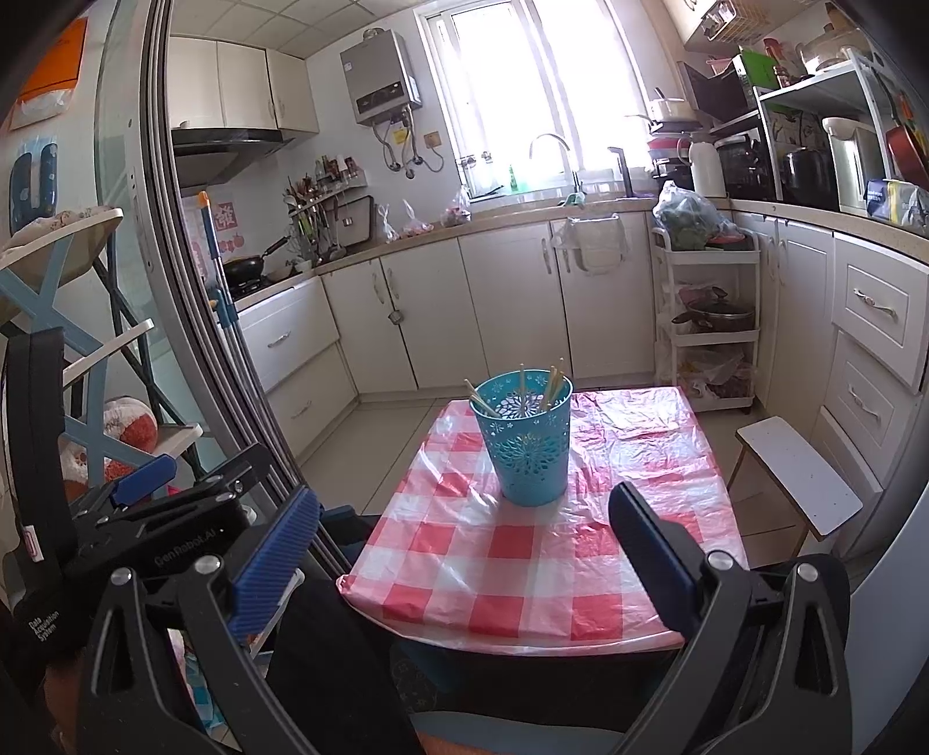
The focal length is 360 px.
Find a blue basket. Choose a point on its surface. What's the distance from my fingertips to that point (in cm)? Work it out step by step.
Where the fingertips would meet: at (466, 487), depth ~ 12.9 cm
Blue basket: at (527, 449), depth ~ 42.3 cm
Ahead = object depth - fingertip depth = 42.3 - 12.9 = 29.4 cm
Right of the fingertips ~ 7.6 cm
Down from the fingertips ~ 3.7 cm
Distance = sqrt(ahead**2 + right**2 + down**2) = sqrt(29.4**2 + 7.6**2 + 3.7**2) = 30.6 cm
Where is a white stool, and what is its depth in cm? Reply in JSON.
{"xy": [766, 439], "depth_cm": 61.2}
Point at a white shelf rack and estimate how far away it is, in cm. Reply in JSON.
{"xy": [666, 281], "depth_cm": 103.7}
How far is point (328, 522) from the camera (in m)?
0.84
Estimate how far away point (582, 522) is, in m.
0.42
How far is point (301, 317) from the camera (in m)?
1.44
